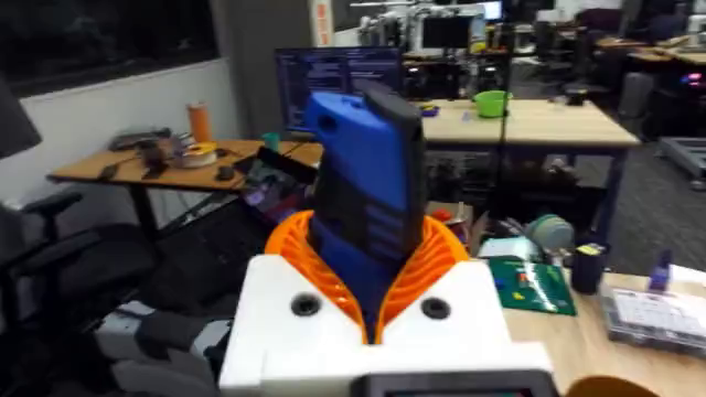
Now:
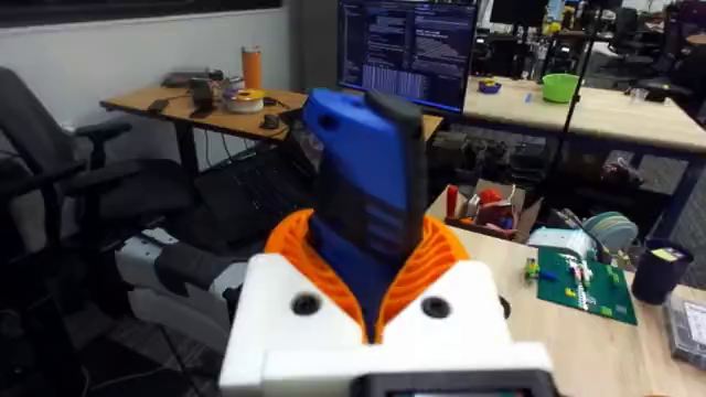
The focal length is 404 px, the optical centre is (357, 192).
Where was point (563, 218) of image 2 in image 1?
[507, 228]
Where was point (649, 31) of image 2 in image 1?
[564, 39]
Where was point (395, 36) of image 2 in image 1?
[332, 80]
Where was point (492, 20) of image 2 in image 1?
[424, 45]
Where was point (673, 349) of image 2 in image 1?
[607, 331]
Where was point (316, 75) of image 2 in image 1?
[263, 122]
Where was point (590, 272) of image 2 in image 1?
[533, 275]
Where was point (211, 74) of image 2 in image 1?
[158, 132]
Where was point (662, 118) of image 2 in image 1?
[584, 120]
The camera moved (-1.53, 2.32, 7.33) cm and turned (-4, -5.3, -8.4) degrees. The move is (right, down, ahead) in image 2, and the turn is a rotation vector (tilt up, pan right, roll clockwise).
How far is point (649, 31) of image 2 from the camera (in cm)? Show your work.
Match in image 1: (564, 39)
Lens distortion: small
With the camera's turn undone = (564, 39) rotated by (4, 5.3, 8.4) degrees = (645, 34)
Parallax in x = 645 - 649 = -4 px, too small to triangulate
Depth by eye ≈ 638.9 cm
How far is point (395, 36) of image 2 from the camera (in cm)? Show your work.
Match in image 1: (332, 80)
Lens distortion: small
With the camera's turn undone = (332, 80) rotated by (4, 5.3, 8.4) degrees = (388, 49)
Parallax in y = 49 - 36 = 13 px
Pixels from centre = 49 - 192 = -143 px
Depth = (focal length × move down - pixels from centre × move ahead) / parallax = (404 × 2.32 - (-143) × 7.33) / 13 = (937.28 - (-1048.19)) / 13 = 1985.47 / 13 = 152.7 cm
